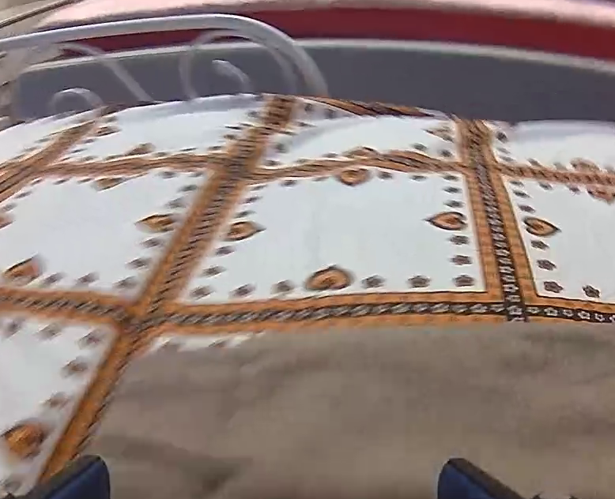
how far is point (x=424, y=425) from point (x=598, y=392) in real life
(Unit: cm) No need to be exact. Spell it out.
Eight centimetres.
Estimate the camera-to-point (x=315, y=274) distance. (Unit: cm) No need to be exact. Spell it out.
Thirty-three centimetres.
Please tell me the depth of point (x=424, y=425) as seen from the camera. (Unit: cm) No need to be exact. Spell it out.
Nineteen centimetres.
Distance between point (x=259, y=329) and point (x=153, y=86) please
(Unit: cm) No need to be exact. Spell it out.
Seventy-two centimetres.
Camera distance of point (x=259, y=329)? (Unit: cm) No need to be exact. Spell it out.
Twenty-nine centimetres.
